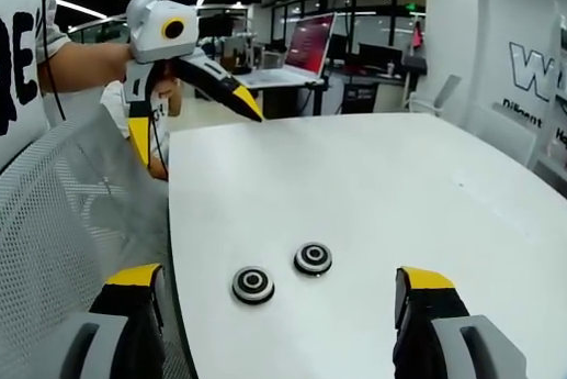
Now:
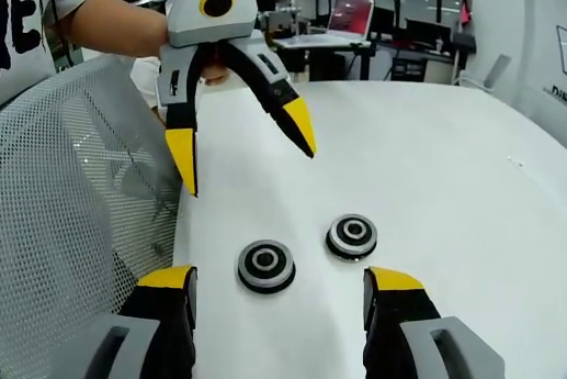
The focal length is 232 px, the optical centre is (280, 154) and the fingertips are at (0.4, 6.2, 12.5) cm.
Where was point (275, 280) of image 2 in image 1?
[261, 294]
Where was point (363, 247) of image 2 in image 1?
[322, 266]
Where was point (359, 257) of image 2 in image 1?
[320, 273]
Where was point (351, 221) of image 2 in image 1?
[312, 247]
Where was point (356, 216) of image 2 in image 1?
[316, 244]
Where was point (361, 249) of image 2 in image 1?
[321, 268]
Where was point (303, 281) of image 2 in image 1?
[281, 295]
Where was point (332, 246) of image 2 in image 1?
[299, 267]
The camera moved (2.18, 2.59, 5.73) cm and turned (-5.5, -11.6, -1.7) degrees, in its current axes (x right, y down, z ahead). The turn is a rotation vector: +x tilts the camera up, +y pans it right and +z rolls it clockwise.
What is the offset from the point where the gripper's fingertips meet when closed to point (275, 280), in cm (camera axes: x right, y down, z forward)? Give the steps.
Same point in image 1: (261, 294)
Lens distortion: too large to triangulate
Depth by eye ~ 14.6 cm
Right of the camera ~ -0.3 cm
Down from the camera ~ 8.8 cm
From the fingertips = (right, down, depth) - fingertips = (-0.3, 8.8, 14.6) - (0.4, 6.2, 12.5) = (-0.7, 2.6, 2.1) cm
Between the fingers? no
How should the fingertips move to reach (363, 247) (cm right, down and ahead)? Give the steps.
Same point in image 1: (322, 266)
Lens distortion: too large to triangulate
Depth by eye ~ 16.5 cm
Right of the camera ~ 6.6 cm
Down from the camera ~ 7.4 cm
From the fingertips = (right, down, depth) - fingertips = (6.6, 7.4, 16.5) - (0.4, 6.2, 12.5) = (6.2, 1.2, 4.0) cm
Between the fingers? no
